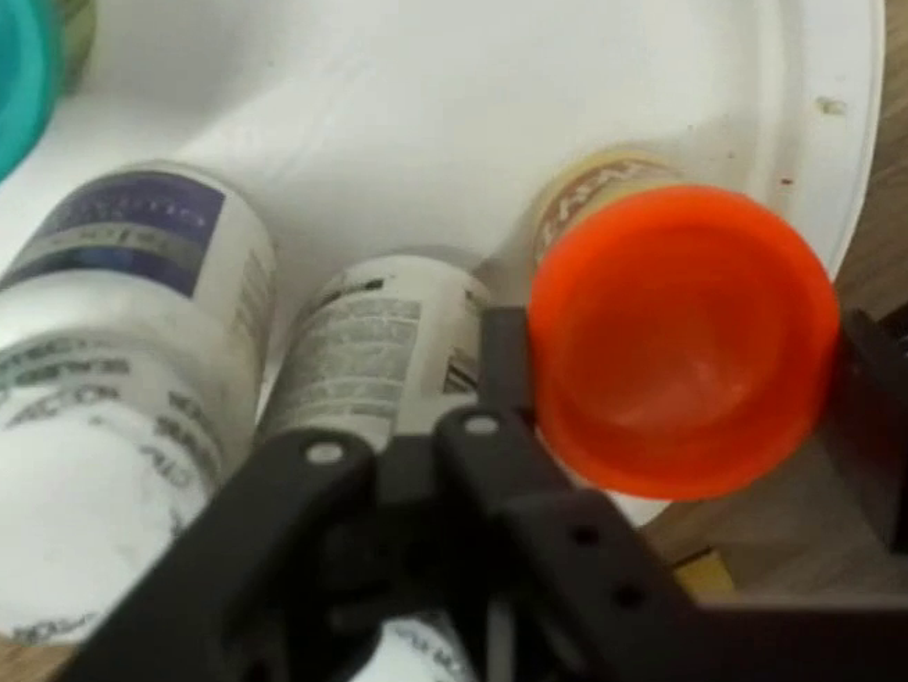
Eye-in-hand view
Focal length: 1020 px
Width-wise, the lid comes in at 1.9 in.
